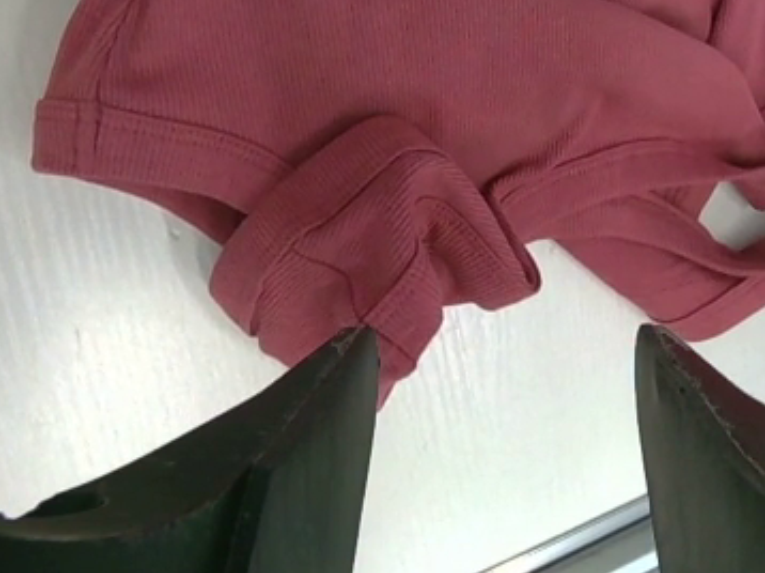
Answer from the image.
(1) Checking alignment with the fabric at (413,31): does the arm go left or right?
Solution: Left.
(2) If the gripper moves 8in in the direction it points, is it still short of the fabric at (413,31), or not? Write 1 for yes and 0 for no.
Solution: 0
